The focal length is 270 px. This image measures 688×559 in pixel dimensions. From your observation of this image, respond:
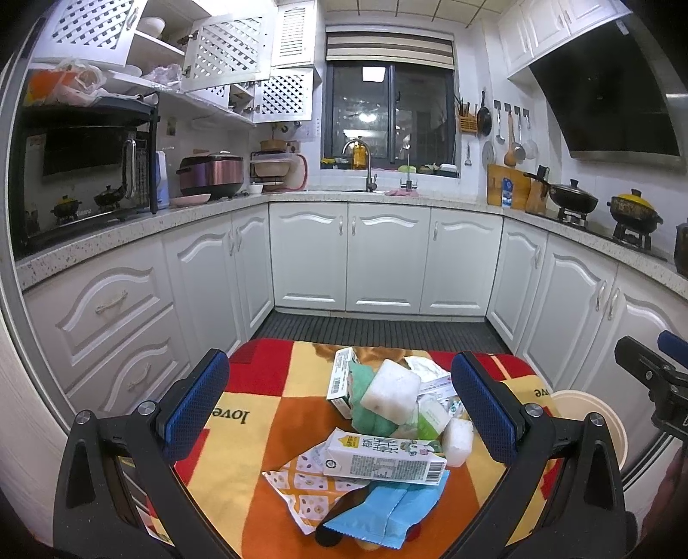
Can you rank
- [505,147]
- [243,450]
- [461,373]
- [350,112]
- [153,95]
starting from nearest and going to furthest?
[461,373]
[243,450]
[153,95]
[505,147]
[350,112]

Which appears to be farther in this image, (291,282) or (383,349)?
(291,282)

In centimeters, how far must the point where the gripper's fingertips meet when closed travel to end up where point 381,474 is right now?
17.2

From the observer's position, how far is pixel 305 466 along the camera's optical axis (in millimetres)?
231

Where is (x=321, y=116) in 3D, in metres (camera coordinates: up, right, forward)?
(1.256, -0.140, 1.742)

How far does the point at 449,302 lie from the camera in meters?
1.551

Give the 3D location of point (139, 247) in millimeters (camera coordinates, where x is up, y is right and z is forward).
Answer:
(84, -506, 523)

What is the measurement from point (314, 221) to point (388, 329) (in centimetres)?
76.1

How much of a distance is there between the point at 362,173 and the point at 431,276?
91.1 cm

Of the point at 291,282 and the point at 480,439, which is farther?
the point at 291,282

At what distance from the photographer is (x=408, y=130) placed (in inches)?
72.12

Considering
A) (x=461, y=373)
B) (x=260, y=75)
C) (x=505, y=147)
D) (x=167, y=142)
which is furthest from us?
(x=505, y=147)

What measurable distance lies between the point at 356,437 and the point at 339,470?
0.044 m

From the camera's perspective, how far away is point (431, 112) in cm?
175.5

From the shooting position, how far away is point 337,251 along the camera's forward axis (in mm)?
1509

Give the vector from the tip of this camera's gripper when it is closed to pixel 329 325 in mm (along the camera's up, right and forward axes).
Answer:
(-230, -64, 1440)

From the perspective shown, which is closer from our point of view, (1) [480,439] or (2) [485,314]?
(1) [480,439]

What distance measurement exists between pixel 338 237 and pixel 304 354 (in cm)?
107.5

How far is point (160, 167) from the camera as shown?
2.593ft

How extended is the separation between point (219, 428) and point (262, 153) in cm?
182.4

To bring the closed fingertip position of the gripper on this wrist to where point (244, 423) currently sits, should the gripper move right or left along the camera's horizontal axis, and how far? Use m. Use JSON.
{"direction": "left", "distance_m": 0.133}

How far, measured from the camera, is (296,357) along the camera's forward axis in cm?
46.6

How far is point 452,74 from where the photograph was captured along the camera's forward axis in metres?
1.575

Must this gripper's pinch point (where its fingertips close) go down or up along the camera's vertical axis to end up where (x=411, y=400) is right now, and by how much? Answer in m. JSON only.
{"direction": "down", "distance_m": 0.098}

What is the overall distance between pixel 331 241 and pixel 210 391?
1.430 metres

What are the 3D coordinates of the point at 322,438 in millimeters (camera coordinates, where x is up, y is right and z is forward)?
(-203, -23, 299)

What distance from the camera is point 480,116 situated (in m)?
1.449
